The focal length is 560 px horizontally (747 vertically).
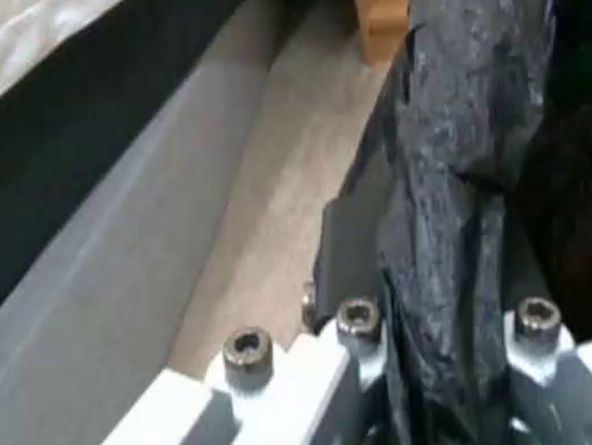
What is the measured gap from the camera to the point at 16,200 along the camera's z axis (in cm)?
51.2

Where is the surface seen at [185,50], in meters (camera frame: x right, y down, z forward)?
(-0.138, -0.165, 0.722)

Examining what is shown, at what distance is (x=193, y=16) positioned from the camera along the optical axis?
72.8 centimetres

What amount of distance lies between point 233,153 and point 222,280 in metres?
0.181

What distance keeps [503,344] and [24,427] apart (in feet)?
1.637

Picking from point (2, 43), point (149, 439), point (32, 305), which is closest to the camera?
point (149, 439)

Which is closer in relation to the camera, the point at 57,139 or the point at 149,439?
the point at 149,439

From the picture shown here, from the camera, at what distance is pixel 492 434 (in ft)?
0.296

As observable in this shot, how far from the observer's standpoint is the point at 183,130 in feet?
2.368

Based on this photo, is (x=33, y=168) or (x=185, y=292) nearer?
(x=33, y=168)

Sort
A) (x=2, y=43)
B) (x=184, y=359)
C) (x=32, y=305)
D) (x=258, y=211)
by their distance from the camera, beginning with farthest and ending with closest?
(x=258, y=211) → (x=184, y=359) → (x=32, y=305) → (x=2, y=43)

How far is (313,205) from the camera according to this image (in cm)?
79.6

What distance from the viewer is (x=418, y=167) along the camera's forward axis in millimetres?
102

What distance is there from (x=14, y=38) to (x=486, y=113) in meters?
0.454

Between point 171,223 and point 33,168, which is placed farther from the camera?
point 171,223

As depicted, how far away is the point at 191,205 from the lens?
28.94 inches

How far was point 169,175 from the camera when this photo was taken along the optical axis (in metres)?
0.689

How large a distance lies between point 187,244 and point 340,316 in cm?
63.9

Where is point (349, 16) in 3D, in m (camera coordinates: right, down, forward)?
(0.117, -0.331, 1.171)

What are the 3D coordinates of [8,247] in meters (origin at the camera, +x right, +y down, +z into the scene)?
(-0.245, 0.015, 0.509)

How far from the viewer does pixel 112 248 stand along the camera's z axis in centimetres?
59.3

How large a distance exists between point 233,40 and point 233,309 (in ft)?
1.188

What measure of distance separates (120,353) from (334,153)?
401 millimetres
